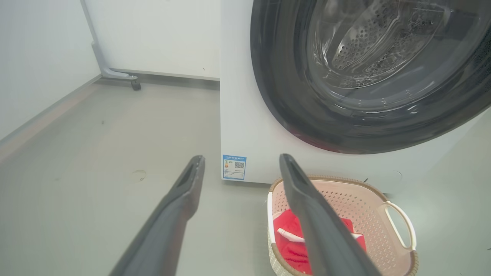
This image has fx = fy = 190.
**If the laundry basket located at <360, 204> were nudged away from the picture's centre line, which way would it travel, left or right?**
Right.

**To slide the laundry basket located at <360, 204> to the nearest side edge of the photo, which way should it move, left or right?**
Right.

